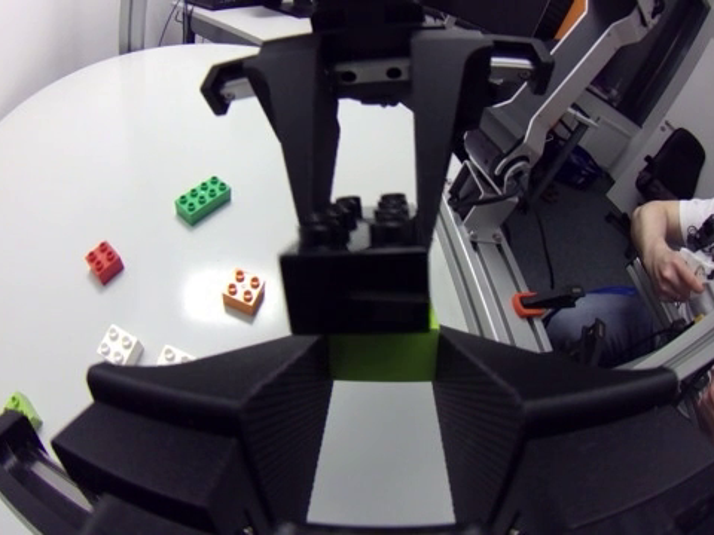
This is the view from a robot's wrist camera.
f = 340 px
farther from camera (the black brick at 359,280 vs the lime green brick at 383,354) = lime green brick
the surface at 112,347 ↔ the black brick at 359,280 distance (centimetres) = 27.4
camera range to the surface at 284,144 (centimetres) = 10.3
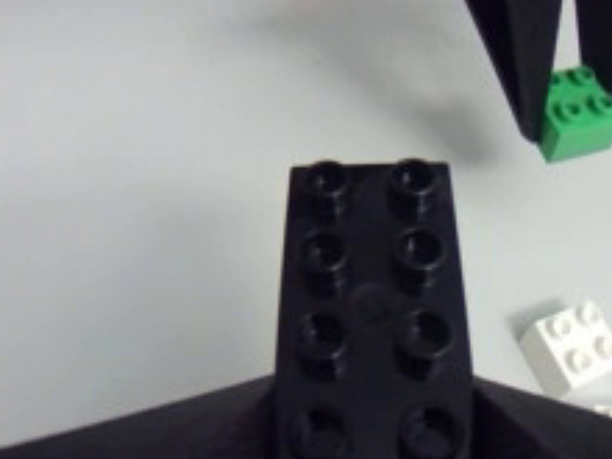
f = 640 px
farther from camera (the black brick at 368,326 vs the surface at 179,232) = surface at 179,232
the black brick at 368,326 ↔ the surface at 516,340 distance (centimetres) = 17.2
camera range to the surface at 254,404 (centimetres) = 8.6
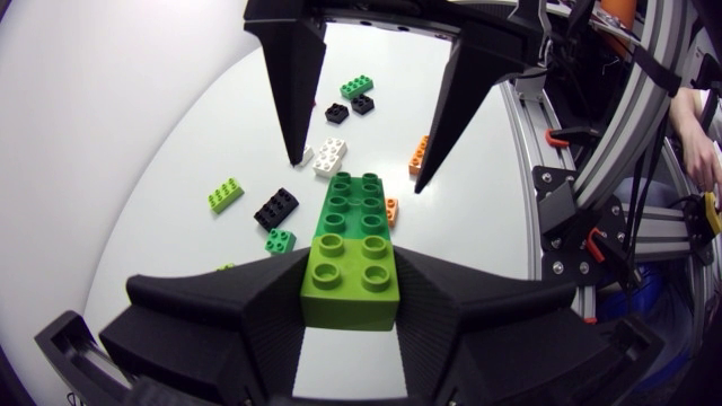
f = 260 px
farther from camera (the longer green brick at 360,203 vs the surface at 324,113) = surface at 324,113
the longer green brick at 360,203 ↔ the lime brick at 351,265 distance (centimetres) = 4.4
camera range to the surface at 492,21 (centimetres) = 9.2
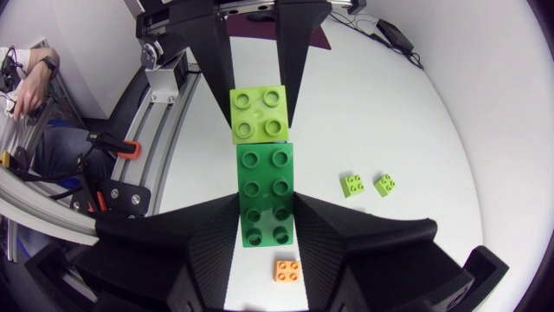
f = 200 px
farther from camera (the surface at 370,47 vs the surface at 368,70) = surface at 370,47
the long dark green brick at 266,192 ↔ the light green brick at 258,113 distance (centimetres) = 4.4
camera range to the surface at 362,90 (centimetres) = 46.5
